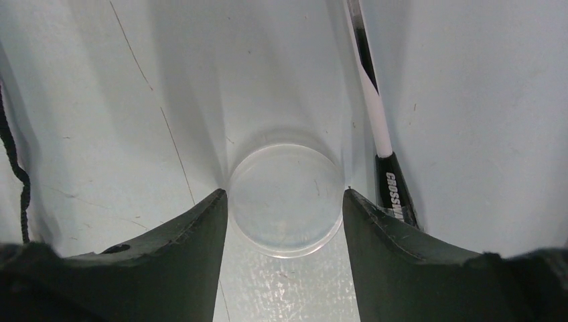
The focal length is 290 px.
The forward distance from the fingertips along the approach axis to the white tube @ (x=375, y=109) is 0.028 m.
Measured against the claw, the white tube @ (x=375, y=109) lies right.
